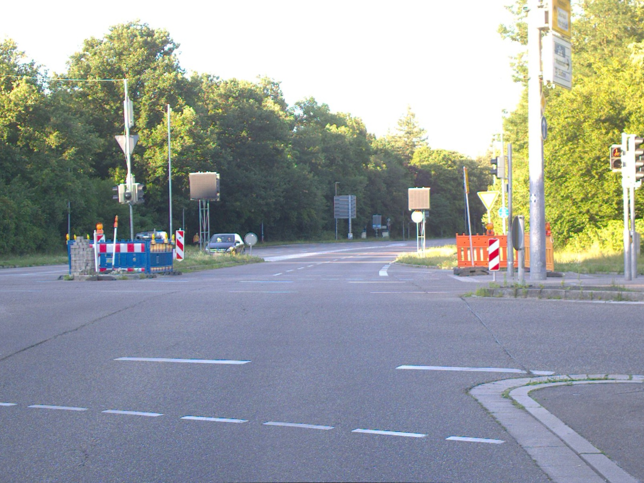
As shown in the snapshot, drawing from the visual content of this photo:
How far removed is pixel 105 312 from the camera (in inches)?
846

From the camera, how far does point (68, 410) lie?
10.7 m

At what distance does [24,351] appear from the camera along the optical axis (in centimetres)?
1560

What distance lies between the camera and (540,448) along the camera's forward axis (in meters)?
8.95

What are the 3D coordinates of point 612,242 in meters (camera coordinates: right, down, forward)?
(12.05, 0.06, 57.11)

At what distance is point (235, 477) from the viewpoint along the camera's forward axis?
7.99m

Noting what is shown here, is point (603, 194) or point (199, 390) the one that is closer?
point (199, 390)

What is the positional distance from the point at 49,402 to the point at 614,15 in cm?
6904

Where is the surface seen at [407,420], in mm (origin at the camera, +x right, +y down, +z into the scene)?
(627, 1303, 10094)

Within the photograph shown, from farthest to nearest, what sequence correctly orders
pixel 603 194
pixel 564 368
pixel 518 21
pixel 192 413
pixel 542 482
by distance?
1. pixel 518 21
2. pixel 603 194
3. pixel 564 368
4. pixel 192 413
5. pixel 542 482

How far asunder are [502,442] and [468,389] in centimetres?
259

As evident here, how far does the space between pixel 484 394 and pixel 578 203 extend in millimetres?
50123

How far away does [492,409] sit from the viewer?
10800 millimetres

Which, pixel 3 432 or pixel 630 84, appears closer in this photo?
pixel 3 432

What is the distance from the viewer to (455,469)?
830cm

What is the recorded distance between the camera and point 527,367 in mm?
13252

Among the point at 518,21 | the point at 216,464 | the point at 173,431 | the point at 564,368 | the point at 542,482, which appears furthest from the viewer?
the point at 518,21

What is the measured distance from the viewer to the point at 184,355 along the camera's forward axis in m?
14.9

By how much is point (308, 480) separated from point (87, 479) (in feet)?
4.17

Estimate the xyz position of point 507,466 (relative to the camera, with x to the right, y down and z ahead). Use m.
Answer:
(1.13, 1.36, 8.39)

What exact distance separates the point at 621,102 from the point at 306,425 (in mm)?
53168

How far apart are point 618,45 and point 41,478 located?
72.9 metres
